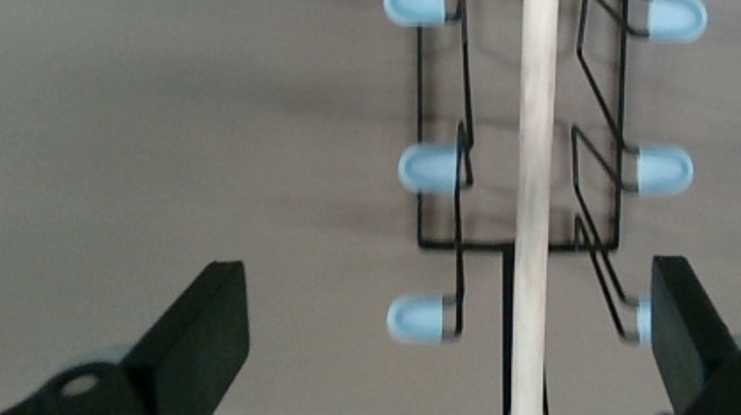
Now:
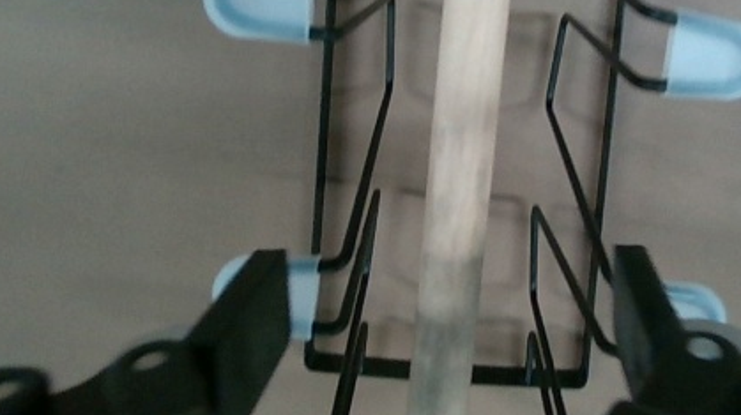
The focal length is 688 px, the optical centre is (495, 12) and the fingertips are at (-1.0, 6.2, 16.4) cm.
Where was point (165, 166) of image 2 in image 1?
[310, 115]
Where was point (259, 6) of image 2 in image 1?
[413, 10]
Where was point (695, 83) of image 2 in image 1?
[666, 33]
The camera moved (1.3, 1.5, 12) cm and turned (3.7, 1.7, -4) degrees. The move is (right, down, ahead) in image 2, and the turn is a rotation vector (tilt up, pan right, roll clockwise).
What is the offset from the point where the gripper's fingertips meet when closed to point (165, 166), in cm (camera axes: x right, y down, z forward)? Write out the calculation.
In image 1: (310, 115)
Lens distortion: small
With the camera's turn undone = (310, 115) rotated by (-3.7, -1.7, 4) degrees = (277, 148)
Disparity in x = 277 - 165 = 112 px
Pixels from centre = 277 - 495 = -218 px
Depth = (focal length · move right - pixels from centre · move ahead) / disparity = (688 · 1.3 - (-218) · 12) / 112 = (894.4 - (-2616)) / 112 = 3510.4 / 112 = 31.3 cm
Right of the camera ≈ -15.2 cm
Down from the camera ≈ 7.1 cm
From the fingertips = (right, down, depth) - fingertips = (-15.2, 7.1, 31.3) - (-1.0, 6.2, 16.4) = (-14.2, 0.9, 14.9) cm
Between the fingers? no
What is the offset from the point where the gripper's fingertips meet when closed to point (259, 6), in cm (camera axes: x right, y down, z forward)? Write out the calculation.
In image 1: (413, 10)
Lens distortion: small
With the camera's turn undone = (413, 10) rotated by (-3.7, -1.7, 4) degrees = (391, 48)
Disparity in x = 391 - 259 = 132 px
Pixels from centre = 391 - 495 = -104 px
Depth = (focal length · move right - pixels from centre · move ahead) / disparity = (688 · 1.3 - (-104) · 12) / 132 = (894.4 - (-1248)) / 132 = 2142.4 / 132 = 16.2 cm
Right of the camera = (x - centre x) · depth / focal length = (259 - 495) · 16.2 / 688 = -5.6 cm
Down from the camera = (y - centre y) · depth / focal length = (6 - 12) · 16.2 / 688 = -0.1 cm
From the fingertips = (right, down, depth) - fingertips = (-5.6, -0.1, 16.2) - (-1.0, 6.2, 16.4) = (-4.6, -6.3, -0.2) cm
Between the fingers? no
